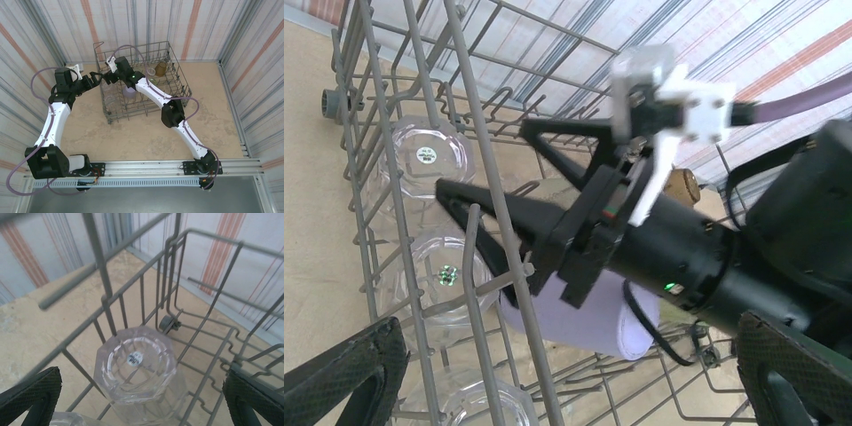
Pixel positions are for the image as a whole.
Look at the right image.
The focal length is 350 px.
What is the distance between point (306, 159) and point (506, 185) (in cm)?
21.0

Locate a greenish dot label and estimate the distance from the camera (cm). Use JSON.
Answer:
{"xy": [426, 156], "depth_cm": 24.3}

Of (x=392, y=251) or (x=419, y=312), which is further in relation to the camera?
(x=392, y=251)

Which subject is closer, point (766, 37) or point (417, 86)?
point (417, 86)

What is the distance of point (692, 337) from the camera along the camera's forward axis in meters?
0.547

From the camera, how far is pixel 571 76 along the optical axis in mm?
533

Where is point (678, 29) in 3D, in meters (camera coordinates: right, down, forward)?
(0.162, -0.256, 0.486)

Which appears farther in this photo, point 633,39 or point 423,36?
point 633,39

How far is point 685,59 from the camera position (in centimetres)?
53.5

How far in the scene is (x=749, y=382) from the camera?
8.7 cm

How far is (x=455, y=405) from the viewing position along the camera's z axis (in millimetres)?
198

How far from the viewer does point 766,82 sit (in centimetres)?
60.2

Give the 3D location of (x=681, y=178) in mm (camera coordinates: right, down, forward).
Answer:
(162, -44, 479)

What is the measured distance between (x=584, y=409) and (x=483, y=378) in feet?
0.995

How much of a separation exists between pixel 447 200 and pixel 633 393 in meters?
0.383

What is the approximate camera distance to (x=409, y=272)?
17.7 centimetres

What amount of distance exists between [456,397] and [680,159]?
72.3cm

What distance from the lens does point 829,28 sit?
51.4 cm
